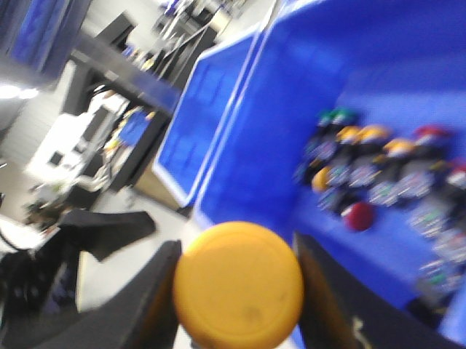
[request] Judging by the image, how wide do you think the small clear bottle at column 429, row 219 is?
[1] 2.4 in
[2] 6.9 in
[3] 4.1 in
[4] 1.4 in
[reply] 4
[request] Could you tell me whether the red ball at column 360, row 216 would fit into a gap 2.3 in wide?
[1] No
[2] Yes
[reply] 2
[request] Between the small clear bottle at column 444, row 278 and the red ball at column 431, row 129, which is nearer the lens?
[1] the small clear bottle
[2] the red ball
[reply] 1
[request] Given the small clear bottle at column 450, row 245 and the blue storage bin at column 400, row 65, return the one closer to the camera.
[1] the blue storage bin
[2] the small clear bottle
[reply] 2
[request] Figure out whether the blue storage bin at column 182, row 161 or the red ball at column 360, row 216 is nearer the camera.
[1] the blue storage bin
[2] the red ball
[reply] 2
